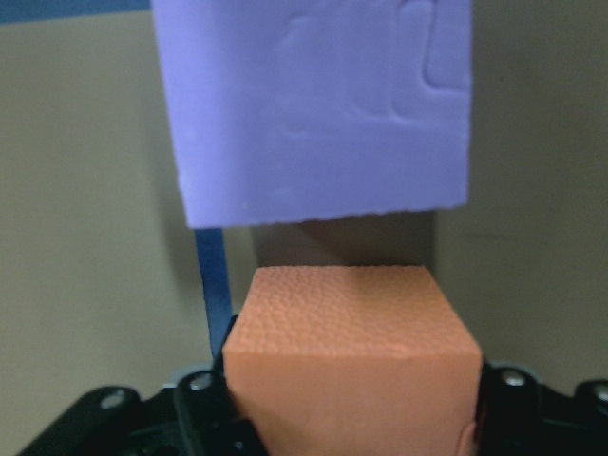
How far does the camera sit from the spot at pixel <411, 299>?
~128 mm.
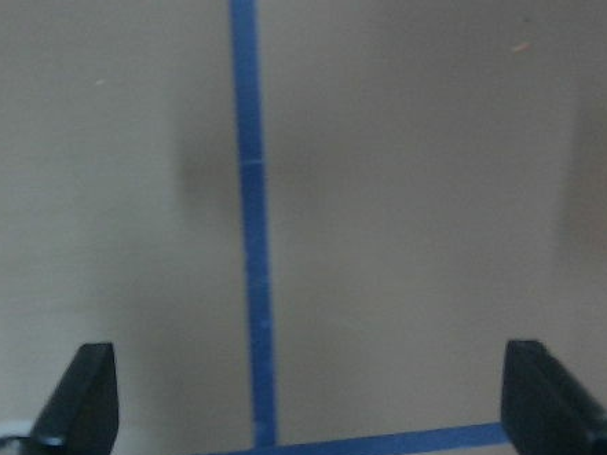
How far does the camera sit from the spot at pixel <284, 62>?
~235 mm.
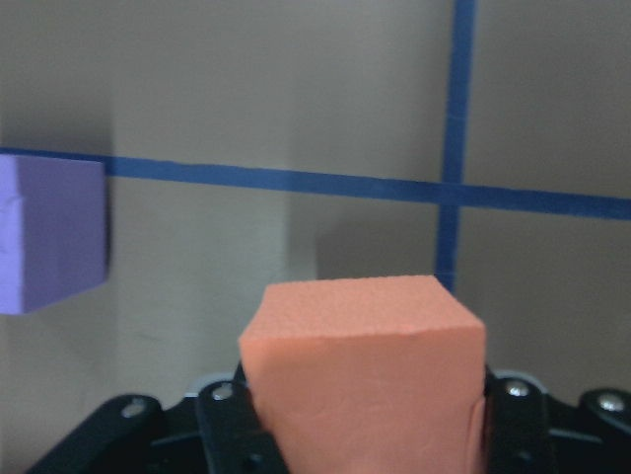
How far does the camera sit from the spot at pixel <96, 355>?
~237 mm.
